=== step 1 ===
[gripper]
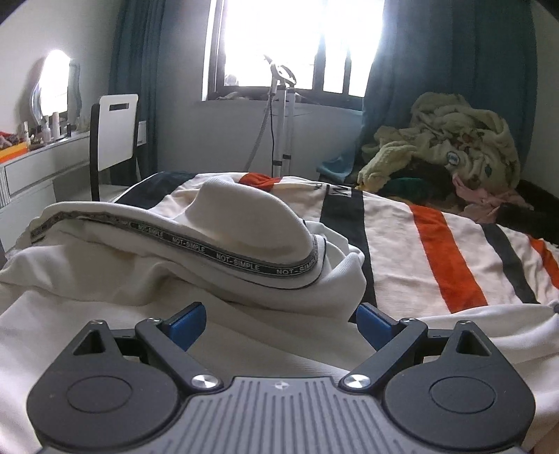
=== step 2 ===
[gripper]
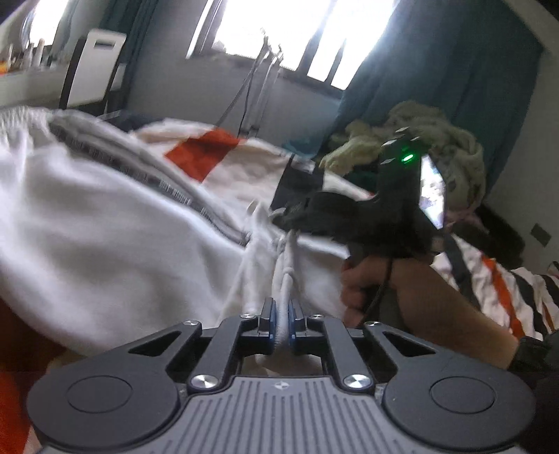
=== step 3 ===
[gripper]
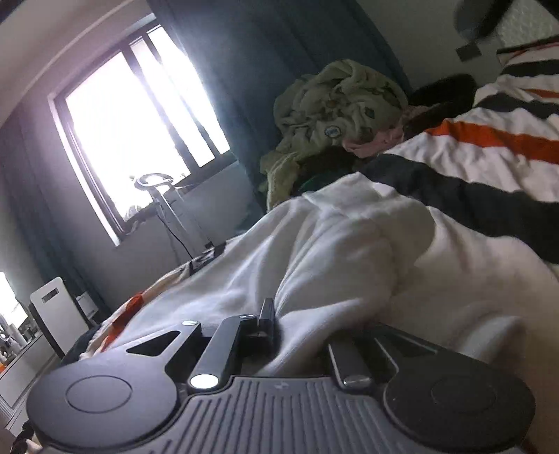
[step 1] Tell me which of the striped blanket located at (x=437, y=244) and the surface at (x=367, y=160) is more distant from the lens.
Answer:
The surface at (x=367, y=160) is deeper.
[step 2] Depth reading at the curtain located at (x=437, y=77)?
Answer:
The curtain located at (x=437, y=77) sits about 49.0 inches away.
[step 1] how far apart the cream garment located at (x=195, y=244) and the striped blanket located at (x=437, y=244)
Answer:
Around 16.8 inches, point to point.
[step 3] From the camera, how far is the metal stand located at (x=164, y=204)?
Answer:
About 53.9 inches from the camera.
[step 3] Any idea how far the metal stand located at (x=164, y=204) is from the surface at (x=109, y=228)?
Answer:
Around 24.9 inches, point to point.
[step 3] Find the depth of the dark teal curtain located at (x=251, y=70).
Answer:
Roughly 53.2 inches.
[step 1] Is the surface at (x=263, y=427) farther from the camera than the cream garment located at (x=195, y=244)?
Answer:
No.
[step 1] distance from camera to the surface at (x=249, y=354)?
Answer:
Depth: 7.6 inches.
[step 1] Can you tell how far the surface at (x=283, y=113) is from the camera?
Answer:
Approximately 54.4 inches.
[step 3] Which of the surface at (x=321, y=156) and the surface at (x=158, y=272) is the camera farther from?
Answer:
the surface at (x=158, y=272)
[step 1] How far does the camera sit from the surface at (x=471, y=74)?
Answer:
Close to 44.5 inches.
